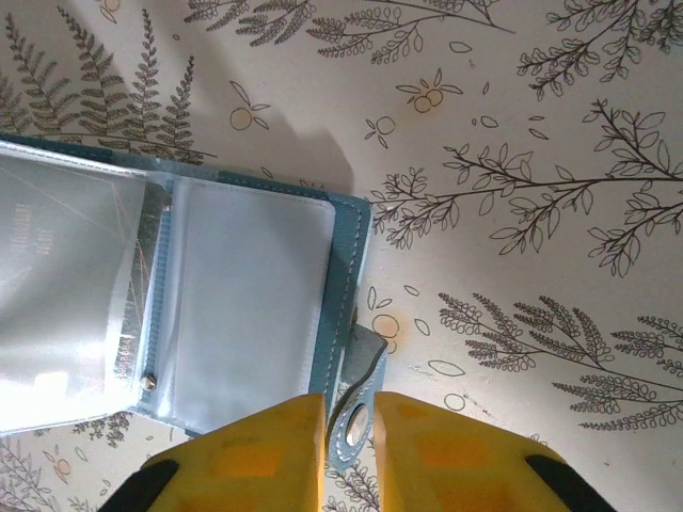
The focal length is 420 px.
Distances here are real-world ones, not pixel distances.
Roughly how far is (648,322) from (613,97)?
0.06 metres

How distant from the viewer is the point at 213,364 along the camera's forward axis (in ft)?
0.49

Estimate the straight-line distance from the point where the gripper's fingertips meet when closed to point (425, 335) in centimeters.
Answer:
4.8

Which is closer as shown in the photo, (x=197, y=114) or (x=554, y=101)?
(x=554, y=101)

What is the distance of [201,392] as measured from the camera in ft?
0.51

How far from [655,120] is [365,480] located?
14.1 cm

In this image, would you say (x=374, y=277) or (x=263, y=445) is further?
(x=374, y=277)

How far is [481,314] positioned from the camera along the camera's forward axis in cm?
12.7

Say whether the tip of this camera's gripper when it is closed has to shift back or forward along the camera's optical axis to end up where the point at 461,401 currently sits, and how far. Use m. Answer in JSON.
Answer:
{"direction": "forward", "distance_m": 0.038}

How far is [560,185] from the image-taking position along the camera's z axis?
0.384 feet

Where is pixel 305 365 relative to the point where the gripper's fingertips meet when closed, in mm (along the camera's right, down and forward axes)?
(-14, 1, 45)

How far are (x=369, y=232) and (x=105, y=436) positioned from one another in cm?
15.2

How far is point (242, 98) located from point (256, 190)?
3.4 centimetres

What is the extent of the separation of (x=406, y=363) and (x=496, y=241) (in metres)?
0.05

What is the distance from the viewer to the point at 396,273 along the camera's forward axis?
134mm

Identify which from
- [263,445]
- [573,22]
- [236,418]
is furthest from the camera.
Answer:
[236,418]

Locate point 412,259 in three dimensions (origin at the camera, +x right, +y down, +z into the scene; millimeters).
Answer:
(21, 1, 132)

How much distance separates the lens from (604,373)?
118 mm

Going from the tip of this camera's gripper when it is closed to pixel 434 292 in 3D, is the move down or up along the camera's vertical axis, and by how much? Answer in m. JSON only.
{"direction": "up", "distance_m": 0.024}

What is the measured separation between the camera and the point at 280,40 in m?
0.14

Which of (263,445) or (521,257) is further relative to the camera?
(521,257)

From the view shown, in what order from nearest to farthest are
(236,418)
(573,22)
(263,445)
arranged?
1. (263,445)
2. (573,22)
3. (236,418)

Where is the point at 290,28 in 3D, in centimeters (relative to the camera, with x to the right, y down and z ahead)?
(-1.8, -7.5, 13.7)

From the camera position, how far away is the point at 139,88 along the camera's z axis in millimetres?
158

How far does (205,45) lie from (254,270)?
83 mm

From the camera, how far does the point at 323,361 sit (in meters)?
0.14

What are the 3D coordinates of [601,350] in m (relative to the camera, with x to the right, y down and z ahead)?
(0.073, 0.027, 0.118)
